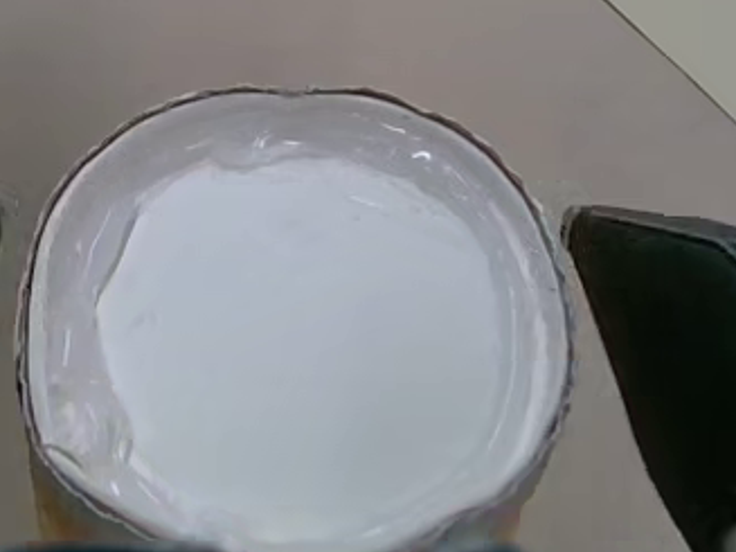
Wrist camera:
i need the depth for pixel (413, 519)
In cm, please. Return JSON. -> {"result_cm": 8.7}
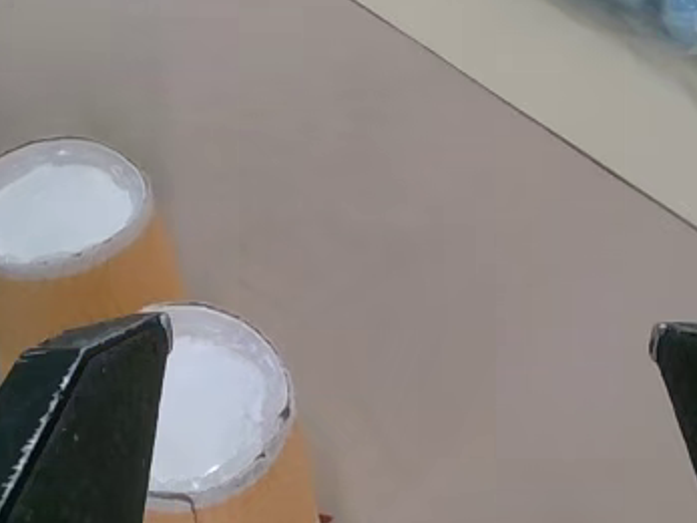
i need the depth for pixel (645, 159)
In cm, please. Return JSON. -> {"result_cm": 37.8}
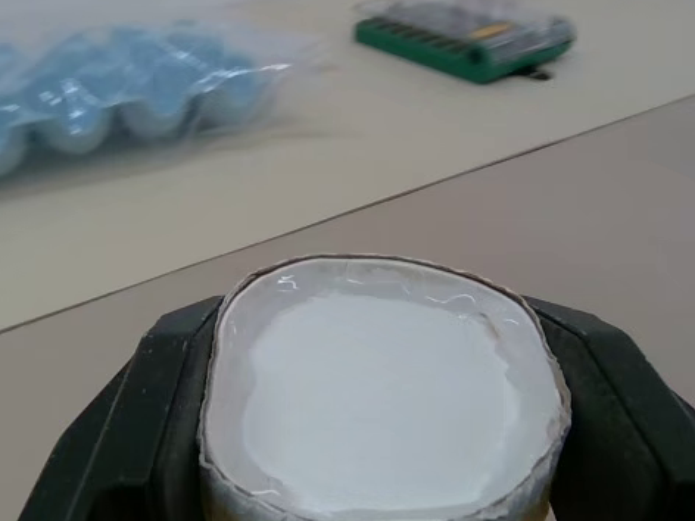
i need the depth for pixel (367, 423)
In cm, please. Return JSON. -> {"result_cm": 7.4}
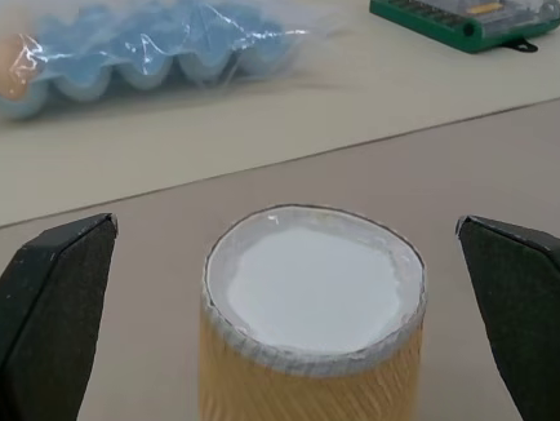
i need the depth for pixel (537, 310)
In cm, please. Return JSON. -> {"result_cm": 8.0}
